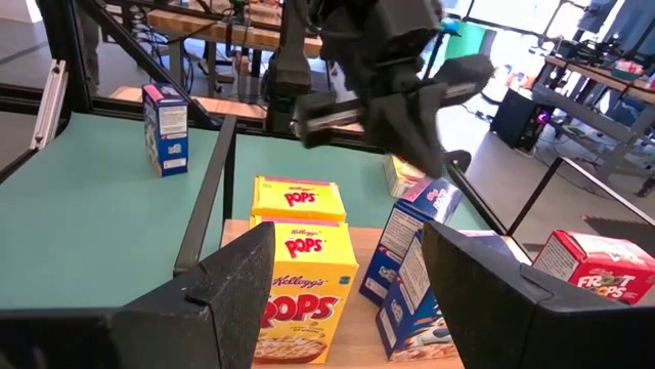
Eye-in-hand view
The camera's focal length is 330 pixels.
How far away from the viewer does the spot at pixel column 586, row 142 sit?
Looks like 127.3 inches.
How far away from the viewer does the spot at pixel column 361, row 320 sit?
Looks like 12.7 inches.
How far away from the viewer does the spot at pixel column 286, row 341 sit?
Looks like 9.9 inches.
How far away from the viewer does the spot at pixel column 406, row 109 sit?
Looks like 11.5 inches.
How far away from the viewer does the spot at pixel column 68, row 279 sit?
Looks like 13.3 inches.
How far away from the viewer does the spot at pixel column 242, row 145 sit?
Looks like 24.7 inches.
